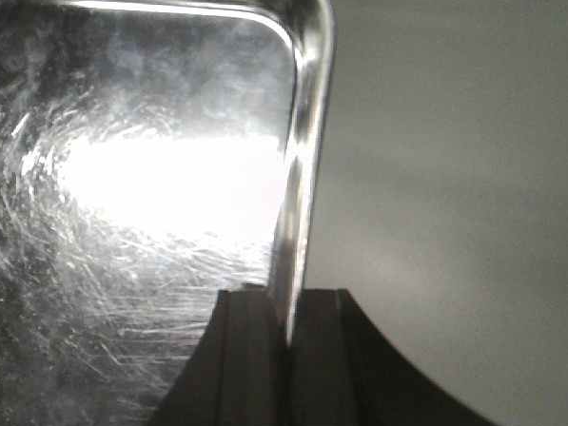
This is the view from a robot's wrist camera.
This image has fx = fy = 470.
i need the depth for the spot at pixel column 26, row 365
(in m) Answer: ~0.167 m
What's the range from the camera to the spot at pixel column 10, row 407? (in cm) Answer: ~16.5 cm
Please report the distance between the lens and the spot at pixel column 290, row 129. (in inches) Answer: ~6.4 in
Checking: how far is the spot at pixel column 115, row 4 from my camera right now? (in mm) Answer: ~165 mm
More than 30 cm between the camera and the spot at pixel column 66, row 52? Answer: no
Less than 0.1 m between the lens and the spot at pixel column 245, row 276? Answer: no
